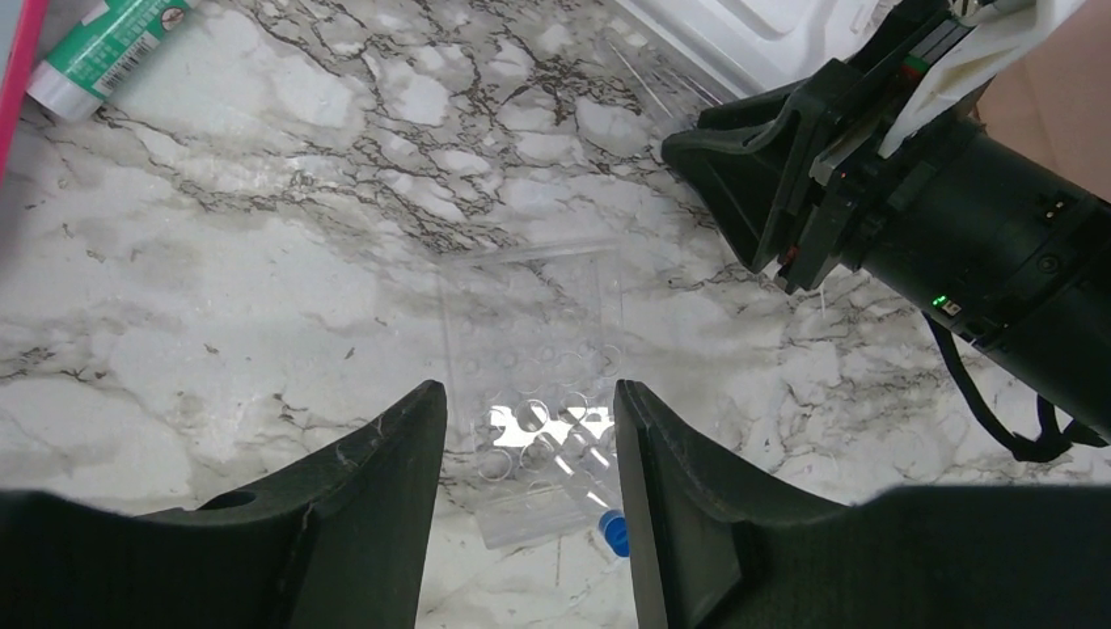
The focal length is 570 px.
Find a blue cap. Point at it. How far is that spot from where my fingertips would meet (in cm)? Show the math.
Where the fingertips would meet: at (533, 393), depth ≈ 14.9 cm
Blue cap: at (611, 524), depth ≈ 22.1 cm
Forward = object depth - fingertip depth = 22.1 - 14.9 = 7.2 cm
Right of the fingertips ≈ 2.7 cm
Down from the fingertips ≈ 6.1 cm
Distance = sqrt(forward^2 + right^2 + down^2) = sqrt(7.2^2 + 2.7^2 + 6.1^2) = 9.8 cm
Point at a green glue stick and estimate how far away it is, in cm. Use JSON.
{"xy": [125, 26], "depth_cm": 19.8}
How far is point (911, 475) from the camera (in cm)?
38.2
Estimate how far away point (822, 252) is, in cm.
20.4
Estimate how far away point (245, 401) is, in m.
0.24
